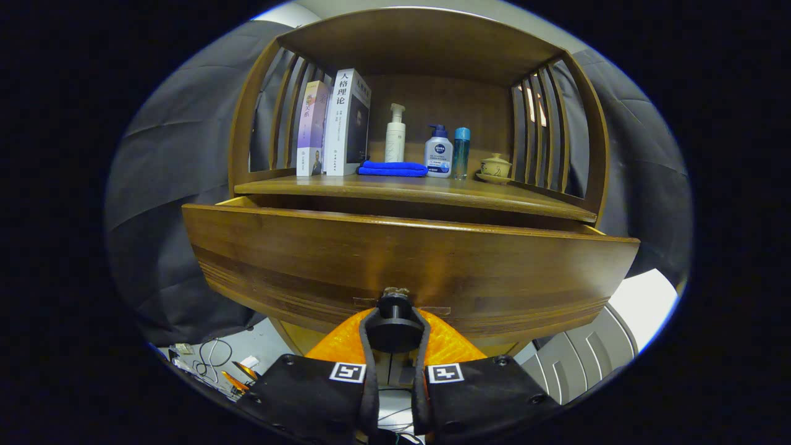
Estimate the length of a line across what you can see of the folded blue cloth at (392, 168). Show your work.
Physical span: about 13.5 cm
Opposite edges: (359, 167), (428, 170)
Span in the image = sqrt((428 - 359)^2 + (170 - 167)^2) = 69 px
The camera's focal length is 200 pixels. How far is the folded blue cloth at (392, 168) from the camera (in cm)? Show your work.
Distance = focal length * physical span / span in the image = 200 * 13.5 / 69 = 39.1 cm
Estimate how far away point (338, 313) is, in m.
0.159
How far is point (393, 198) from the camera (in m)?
0.216
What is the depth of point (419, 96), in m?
0.448
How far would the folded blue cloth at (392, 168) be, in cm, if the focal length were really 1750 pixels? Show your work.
Distance = focal length * physical span / span in the image = 1750 * 13.5 / 69 = 342.4 cm
